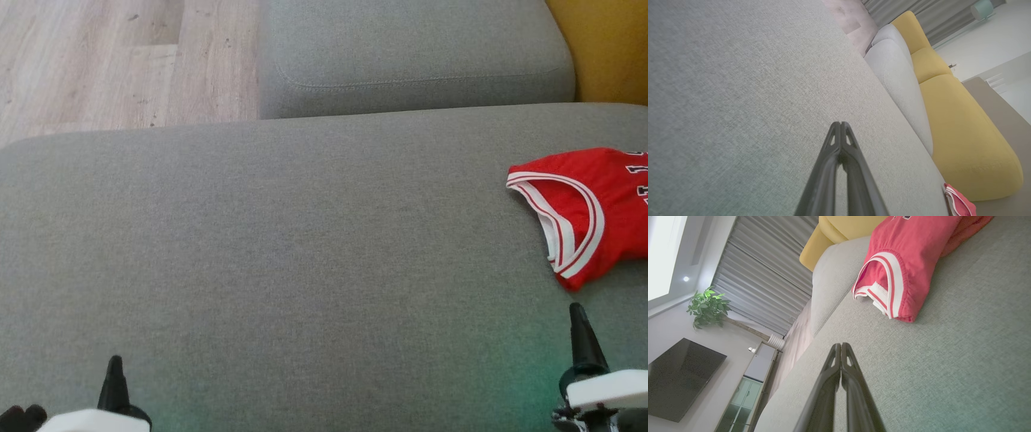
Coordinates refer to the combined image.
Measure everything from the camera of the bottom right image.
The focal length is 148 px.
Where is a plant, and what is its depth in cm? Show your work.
Location: (707, 306)
Edges: (706, 288), (710, 325)
Size in pixels = sqrt((710 - 706)^2 + (325 - 288)^2) = 37 px
Physical size ≈ 71.8 cm
Distance = focal length * physical size / size in pixels = 148 * 71.8 / 37 = 287.2 cm
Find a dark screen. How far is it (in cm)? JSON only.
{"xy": [677, 378], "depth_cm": 190.2}
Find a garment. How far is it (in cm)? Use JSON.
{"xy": [902, 267], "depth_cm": 18.2}
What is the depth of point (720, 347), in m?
2.721
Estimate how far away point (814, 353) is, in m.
0.378
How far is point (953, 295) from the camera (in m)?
0.156
